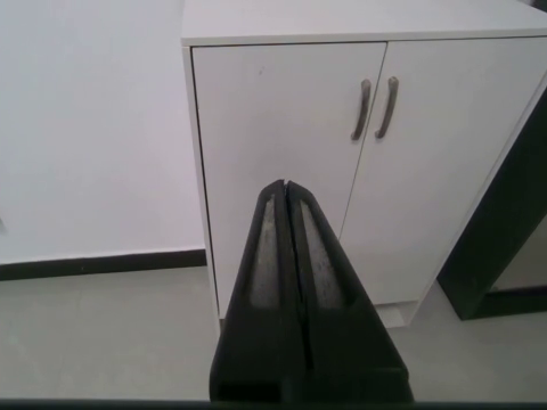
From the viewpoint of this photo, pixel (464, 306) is 93.2 cm away.
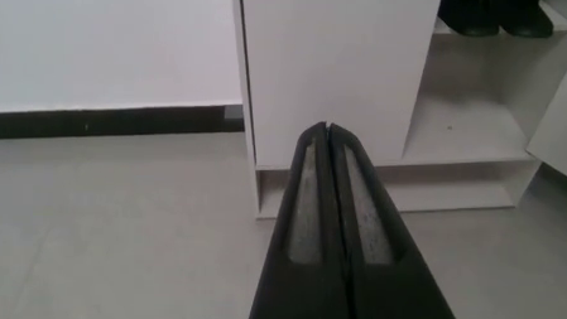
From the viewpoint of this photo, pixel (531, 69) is 65.5 cm away.
